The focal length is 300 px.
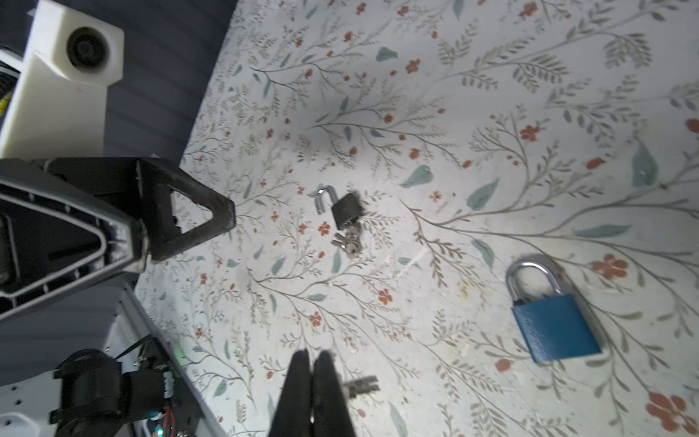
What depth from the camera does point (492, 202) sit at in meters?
0.266

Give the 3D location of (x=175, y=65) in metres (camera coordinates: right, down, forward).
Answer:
(-0.396, -0.325, 0.613)

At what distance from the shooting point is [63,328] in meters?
0.572

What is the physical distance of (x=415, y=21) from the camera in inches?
13.70

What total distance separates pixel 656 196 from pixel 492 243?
3.80 inches

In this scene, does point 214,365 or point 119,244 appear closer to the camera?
point 119,244

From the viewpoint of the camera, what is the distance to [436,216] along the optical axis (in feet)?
0.948

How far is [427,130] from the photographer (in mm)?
312

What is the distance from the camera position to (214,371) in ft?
1.352

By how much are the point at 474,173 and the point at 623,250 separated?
106 millimetres

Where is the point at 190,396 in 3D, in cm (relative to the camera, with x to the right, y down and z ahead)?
(-23.2, 24.1, 42.1)

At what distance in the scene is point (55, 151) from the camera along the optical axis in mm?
141

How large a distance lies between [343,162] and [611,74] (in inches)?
9.41

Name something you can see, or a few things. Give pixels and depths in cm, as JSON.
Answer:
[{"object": "blue padlock", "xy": [555, 321], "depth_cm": 21.7}, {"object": "black padlock", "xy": [345, 209], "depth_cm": 33.0}]

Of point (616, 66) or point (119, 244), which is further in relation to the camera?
point (616, 66)

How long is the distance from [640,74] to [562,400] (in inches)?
8.53

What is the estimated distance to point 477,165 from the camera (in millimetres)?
278
